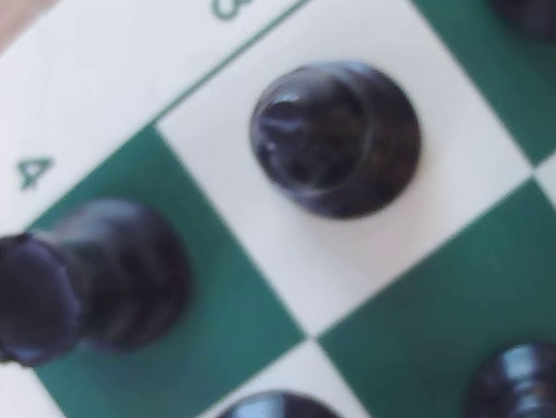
Looking through the camera, the rook near (75,284) is about 0.11 m away.
The distance from the camera to the spot at (230,180) comes out to 0.14 m.
The distance of the spot at (230,180) from the rook near (75,284) is about 0.04 m.
The range from the camera to the spot at (110,236) is 0.13 m.
The spot at (455,227) appears at a camera distance of 0.14 m.
The actual distance between the spot at (401,135) and the spot at (260,258) is close to 0.03 m.
Measured in 3D, the distance from the spot at (119,52) to the spot at (455,227) is 0.05 m.
A straight line from the spot at (373,53) to the spot at (110,236) would be 0.04 m long.
